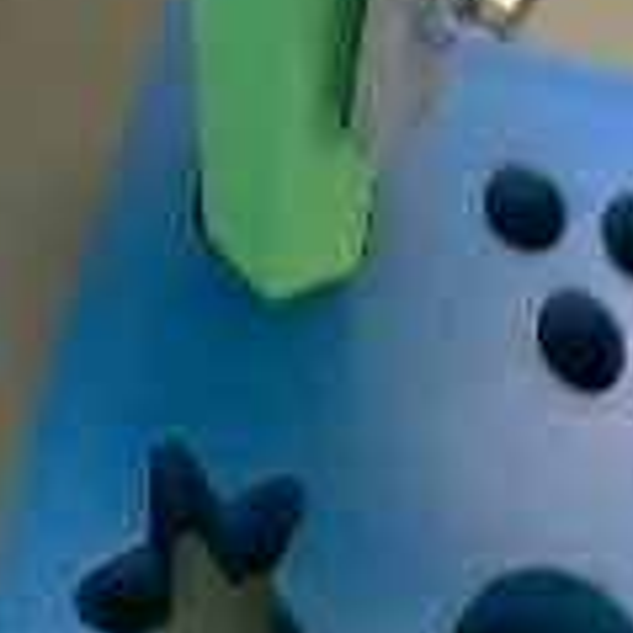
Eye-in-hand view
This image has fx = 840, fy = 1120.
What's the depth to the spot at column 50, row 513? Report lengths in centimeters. About 16.5cm
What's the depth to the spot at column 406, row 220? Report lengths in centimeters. About 19.3cm
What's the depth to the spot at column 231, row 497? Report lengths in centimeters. About 16.9cm
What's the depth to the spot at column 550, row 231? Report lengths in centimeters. About 20.3cm
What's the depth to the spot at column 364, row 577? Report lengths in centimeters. About 16.4cm
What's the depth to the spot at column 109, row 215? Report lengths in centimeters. About 19.1cm
